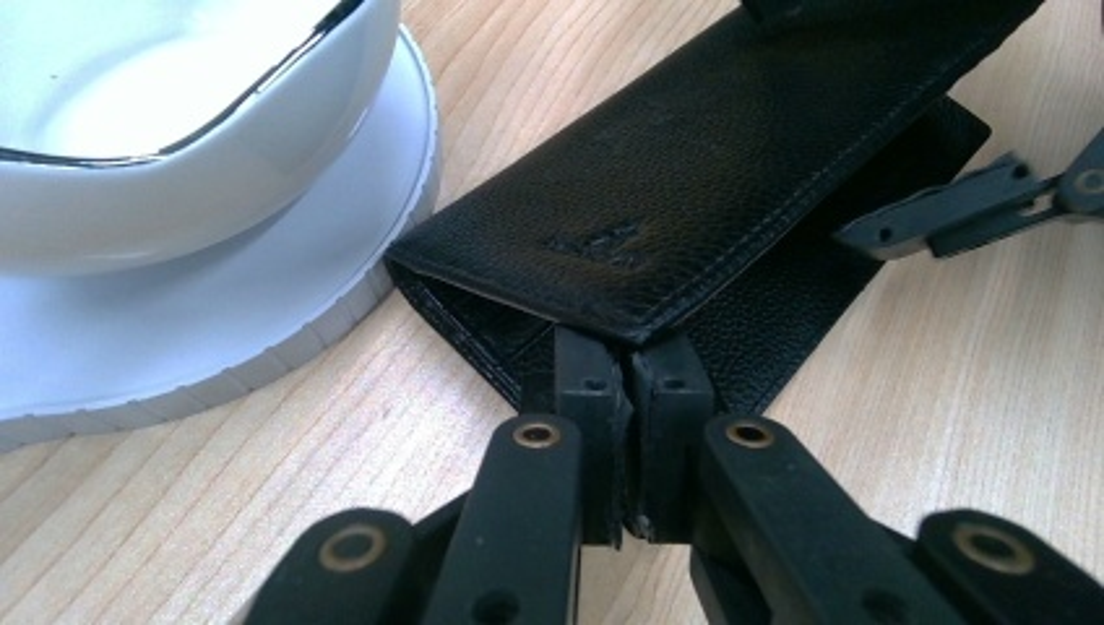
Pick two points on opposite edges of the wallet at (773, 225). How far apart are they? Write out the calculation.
Physical size ~ 9.2 cm
Endpoints: (662, 63), (837, 319)
Apparent size = sqrt((837 - 662)**2 + (319 - 63)**2) = 310 px
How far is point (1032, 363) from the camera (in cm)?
17.0
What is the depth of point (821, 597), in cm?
4.8
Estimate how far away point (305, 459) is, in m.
0.136
